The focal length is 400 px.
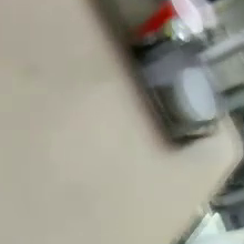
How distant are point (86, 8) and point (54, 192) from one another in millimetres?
353

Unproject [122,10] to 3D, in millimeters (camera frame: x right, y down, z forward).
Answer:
(6, -208, 739)

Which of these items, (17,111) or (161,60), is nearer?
(17,111)

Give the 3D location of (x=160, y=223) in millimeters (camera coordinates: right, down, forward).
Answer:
(66, 164, 644)

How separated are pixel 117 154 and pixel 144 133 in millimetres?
91

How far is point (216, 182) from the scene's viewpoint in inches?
33.25

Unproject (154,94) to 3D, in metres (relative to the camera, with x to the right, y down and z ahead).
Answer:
(0.062, -0.050, 0.746)

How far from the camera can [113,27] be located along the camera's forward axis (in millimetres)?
748

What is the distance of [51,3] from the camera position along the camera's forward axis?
0.629m

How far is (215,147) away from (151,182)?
273 millimetres

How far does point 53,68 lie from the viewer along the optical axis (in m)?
0.585

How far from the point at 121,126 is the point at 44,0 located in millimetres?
236

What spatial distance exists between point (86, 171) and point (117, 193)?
0.067m

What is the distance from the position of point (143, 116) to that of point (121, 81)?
0.246ft

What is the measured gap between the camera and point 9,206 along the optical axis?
456 millimetres

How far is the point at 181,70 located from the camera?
79.4 cm

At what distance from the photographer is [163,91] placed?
0.726 meters

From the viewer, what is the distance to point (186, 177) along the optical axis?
758 mm

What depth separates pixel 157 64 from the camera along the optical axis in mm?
748

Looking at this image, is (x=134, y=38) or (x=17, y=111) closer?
(x=17, y=111)
